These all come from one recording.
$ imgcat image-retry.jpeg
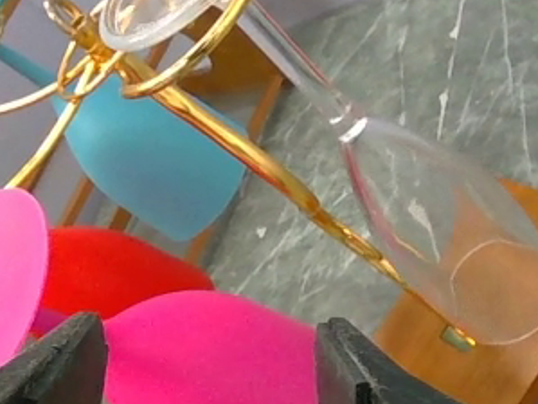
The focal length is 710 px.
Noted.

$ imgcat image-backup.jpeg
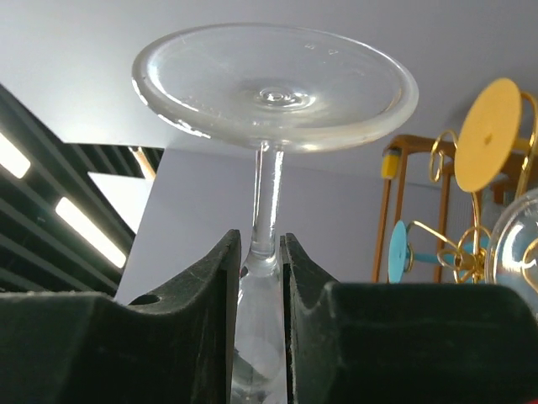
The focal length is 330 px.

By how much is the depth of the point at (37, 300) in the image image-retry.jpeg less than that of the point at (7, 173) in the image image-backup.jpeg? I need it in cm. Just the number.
164
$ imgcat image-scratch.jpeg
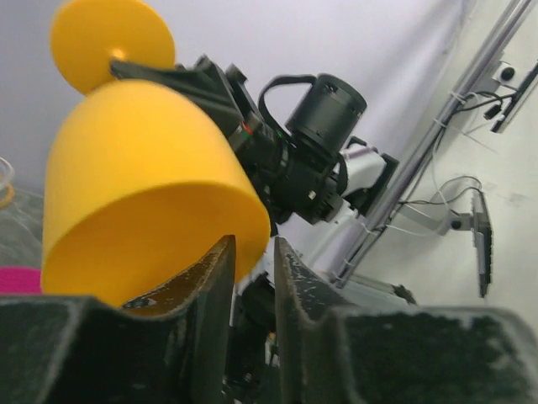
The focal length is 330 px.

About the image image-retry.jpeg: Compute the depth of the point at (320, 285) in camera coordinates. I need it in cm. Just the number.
59
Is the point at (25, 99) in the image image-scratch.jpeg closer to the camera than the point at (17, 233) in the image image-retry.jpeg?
no
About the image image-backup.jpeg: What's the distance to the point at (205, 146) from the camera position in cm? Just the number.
94
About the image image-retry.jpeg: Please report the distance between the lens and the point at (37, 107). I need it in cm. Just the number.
92
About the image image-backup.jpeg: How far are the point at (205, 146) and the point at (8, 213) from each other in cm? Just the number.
167
